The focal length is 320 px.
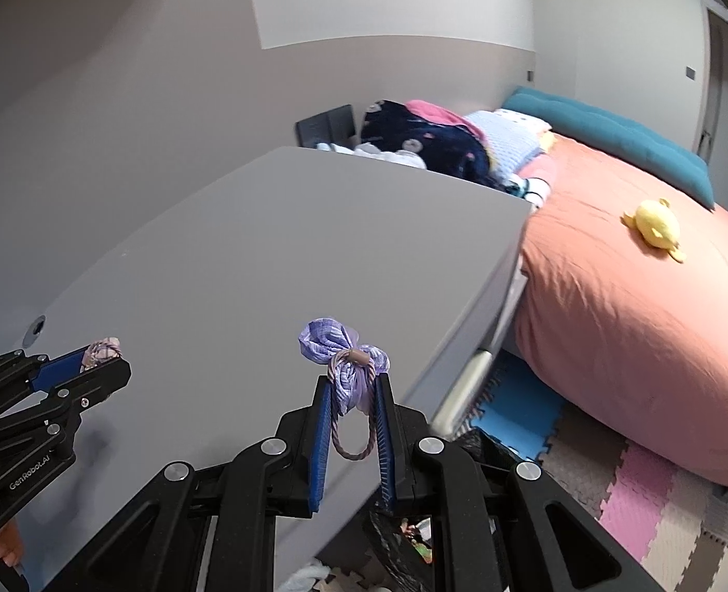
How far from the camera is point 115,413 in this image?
20.1 centimetres

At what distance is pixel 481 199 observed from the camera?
37.4 cm

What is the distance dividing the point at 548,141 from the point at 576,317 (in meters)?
1.009

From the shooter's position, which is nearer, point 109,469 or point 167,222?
point 109,469

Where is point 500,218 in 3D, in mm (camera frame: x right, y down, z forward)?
(159, -91, 340)

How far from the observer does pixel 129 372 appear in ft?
0.471

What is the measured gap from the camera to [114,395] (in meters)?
0.214

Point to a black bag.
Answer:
[481, 454]

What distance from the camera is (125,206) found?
1.306 ft

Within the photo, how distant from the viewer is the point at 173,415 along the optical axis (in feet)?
0.664

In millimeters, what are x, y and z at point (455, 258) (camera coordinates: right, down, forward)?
(88, -36, 297)

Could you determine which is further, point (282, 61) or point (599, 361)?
point (599, 361)

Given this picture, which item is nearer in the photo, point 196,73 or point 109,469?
point 109,469

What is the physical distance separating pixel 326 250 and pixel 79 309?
1.168 ft

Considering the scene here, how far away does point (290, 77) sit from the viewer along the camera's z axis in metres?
0.531

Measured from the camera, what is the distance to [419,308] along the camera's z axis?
0.847 feet

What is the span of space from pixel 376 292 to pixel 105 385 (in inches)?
8.61

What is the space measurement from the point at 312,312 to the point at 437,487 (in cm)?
21.3
